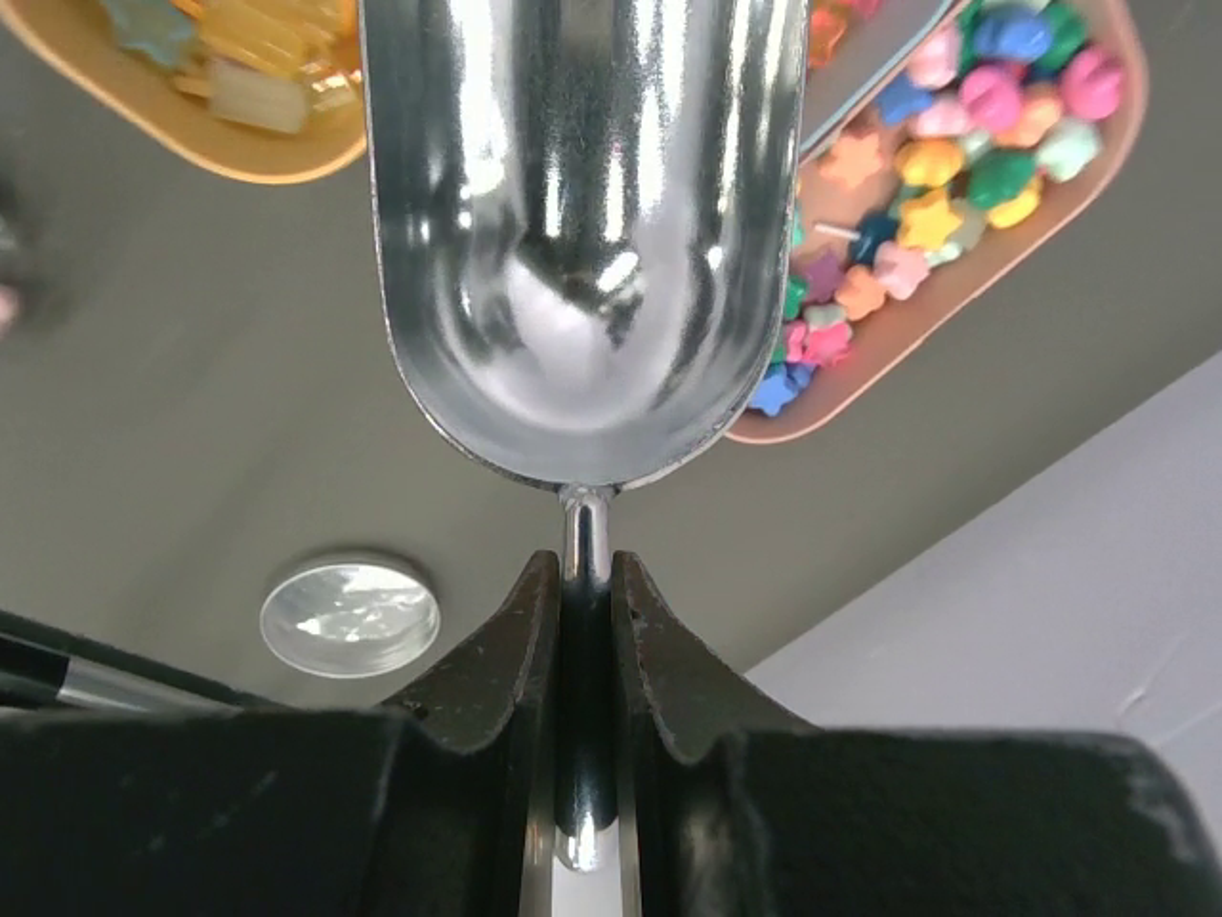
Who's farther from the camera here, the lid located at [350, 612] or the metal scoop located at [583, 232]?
lid
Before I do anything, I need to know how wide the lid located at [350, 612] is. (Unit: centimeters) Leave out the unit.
8.7
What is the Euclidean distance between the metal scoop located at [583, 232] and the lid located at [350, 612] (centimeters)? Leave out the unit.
33.2
